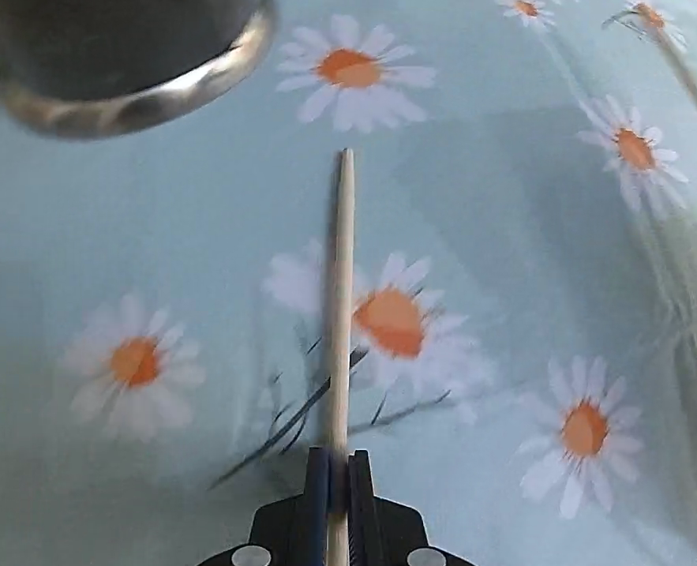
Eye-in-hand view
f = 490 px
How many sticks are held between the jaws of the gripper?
One stick.
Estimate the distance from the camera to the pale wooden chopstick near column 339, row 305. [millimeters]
141 mm
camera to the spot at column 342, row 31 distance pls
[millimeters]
180 mm
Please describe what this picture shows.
A black gripper holds a slender, pale wooden stick above a light blue cloth printed with white and orange daisies, with part of a round, shiny-rimmed metallic object at the upper left.
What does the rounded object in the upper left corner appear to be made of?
It appears to be made of shiny metal.
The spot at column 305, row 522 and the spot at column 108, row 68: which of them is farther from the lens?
the spot at column 108, row 68
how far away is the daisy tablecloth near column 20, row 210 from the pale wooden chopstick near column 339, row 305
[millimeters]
111 mm
